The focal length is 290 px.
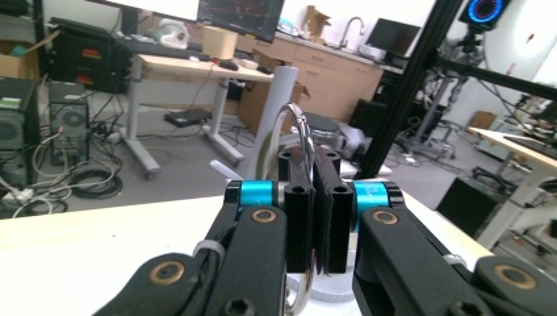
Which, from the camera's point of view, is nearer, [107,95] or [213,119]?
[213,119]

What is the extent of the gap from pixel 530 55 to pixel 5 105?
19.517 ft

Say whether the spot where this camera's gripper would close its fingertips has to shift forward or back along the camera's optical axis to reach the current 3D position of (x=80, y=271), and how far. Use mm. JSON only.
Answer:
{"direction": "forward", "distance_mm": 192}

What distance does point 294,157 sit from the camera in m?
0.11

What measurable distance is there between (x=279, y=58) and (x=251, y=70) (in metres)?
1.13

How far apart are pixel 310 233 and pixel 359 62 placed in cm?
344.4

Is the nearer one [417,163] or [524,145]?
[524,145]

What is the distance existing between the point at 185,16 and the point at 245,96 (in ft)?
3.76

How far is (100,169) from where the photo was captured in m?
1.47

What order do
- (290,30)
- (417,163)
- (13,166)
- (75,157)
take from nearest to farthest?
(13,166) → (75,157) → (290,30) → (417,163)

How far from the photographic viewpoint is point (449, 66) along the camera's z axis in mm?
1211

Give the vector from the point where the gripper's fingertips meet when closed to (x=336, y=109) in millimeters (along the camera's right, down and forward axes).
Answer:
(680, -577, 3279)

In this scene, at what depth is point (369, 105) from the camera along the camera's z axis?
127.73 inches

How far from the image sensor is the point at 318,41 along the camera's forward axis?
315.7cm

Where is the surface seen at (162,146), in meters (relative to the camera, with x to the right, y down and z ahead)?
(-0.775, -0.074, 1.892)

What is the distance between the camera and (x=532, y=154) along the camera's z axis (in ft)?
5.32

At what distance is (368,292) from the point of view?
0.07 metres

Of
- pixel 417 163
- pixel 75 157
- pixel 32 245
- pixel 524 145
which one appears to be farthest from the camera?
pixel 417 163

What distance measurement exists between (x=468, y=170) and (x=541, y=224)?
1547 millimetres

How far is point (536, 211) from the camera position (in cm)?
177.0

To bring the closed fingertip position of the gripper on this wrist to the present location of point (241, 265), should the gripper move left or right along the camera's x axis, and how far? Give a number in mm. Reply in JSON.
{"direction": "left", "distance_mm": 17}

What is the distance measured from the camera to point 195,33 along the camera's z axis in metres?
1.80

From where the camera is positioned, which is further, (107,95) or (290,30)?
(290,30)

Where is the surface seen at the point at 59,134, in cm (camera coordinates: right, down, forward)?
(-104.8, -11.0, 135.3)

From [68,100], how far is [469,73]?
5.861 feet

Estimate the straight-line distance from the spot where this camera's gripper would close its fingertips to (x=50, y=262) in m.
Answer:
0.34

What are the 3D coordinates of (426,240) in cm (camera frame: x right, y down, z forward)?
(3.3, 1.8, 6.3)
